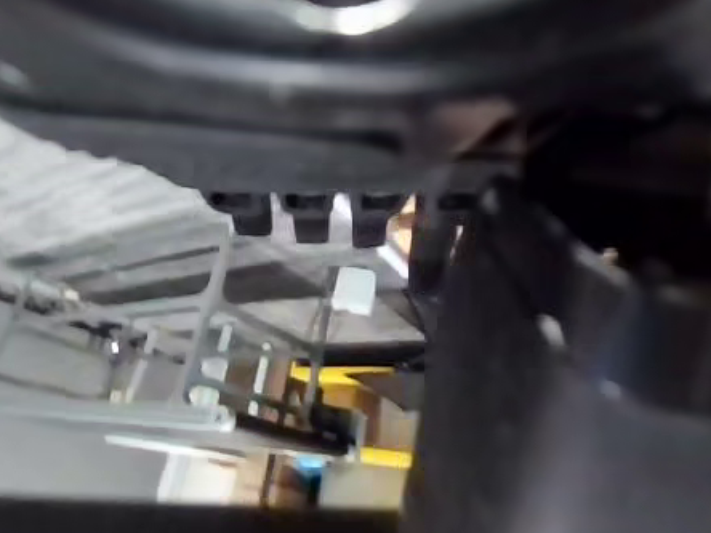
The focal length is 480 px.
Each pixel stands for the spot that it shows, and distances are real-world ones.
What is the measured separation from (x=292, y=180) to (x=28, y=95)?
36mm

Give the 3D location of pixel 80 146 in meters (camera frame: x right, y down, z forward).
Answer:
(-0.035, -0.015, 0.060)

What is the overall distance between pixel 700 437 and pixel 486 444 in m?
0.021

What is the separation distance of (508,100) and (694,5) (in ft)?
0.056

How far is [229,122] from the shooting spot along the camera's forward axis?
5.3 centimetres

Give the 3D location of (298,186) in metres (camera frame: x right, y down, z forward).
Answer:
(-0.009, -0.013, 0.079)

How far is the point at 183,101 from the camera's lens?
0.166ft

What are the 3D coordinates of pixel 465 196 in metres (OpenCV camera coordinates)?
(0.016, -0.010, 0.071)

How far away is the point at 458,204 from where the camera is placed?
2.93 inches

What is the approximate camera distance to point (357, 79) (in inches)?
1.93

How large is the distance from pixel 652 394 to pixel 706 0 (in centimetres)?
3.6

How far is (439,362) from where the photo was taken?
2.79 inches

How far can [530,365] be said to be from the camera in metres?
0.051

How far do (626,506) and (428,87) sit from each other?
4.7 cm

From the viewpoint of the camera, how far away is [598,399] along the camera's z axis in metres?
0.046

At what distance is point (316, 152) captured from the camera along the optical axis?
61 mm

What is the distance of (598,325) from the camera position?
0.046 metres

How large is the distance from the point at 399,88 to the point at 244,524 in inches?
4.41
